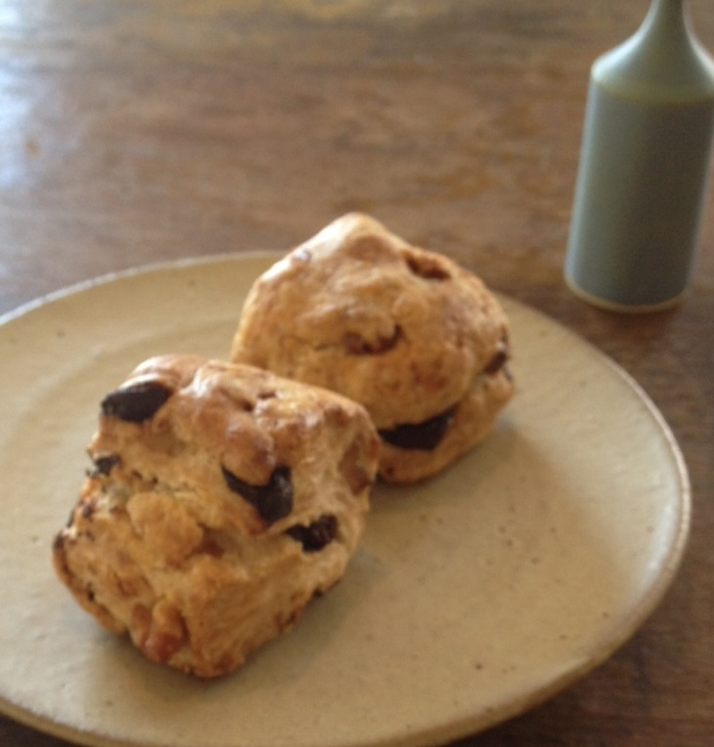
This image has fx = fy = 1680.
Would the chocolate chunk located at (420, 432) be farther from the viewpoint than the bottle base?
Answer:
No.
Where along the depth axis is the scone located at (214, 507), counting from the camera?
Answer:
Close to 0.343 m.
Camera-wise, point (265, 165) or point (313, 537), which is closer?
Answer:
Pretty sure it's point (313, 537).
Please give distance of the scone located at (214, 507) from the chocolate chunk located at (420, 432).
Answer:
Straight line: 0.069 m.
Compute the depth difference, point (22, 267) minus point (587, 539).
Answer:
Roughly 0.119 m farther from the camera.
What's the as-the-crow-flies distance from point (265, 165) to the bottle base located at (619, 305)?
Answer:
It comes to 0.144 m.
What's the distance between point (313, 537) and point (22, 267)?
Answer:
It comes to 0.181 m.
